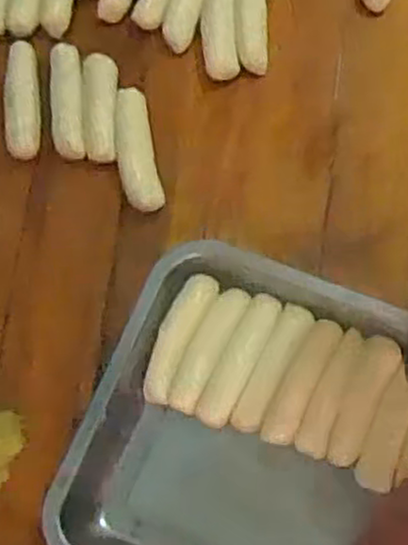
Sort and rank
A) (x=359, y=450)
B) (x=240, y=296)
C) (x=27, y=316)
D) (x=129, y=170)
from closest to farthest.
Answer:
(x=359, y=450), (x=240, y=296), (x=129, y=170), (x=27, y=316)

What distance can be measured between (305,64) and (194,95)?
10.4 centimetres

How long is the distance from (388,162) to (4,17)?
0.370 m

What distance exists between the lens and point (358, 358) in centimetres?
52.3

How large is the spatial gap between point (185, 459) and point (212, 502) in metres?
0.040

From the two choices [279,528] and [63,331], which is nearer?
[279,528]

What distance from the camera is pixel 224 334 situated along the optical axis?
54.9 cm

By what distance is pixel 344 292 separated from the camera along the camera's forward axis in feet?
1.707

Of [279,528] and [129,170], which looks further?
[129,170]

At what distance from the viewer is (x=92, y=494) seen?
536mm

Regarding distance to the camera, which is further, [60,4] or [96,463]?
[60,4]

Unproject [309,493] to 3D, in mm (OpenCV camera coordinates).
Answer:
(82, 173, 538)

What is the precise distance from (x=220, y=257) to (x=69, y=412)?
220 millimetres

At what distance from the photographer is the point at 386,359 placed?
518 millimetres

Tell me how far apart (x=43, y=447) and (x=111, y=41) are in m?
0.361

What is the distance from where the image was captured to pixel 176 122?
651 mm

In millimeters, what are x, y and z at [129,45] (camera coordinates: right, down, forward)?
(-63, -198, 653)

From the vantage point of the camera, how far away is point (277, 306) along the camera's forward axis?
0.550 metres

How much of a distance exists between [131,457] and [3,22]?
1.340ft

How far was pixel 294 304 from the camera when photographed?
0.548 metres

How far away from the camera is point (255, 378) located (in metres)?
0.538

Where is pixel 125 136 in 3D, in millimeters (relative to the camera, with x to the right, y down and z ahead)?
(-64, -114, 622)

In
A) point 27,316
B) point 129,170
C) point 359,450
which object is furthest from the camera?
point 27,316
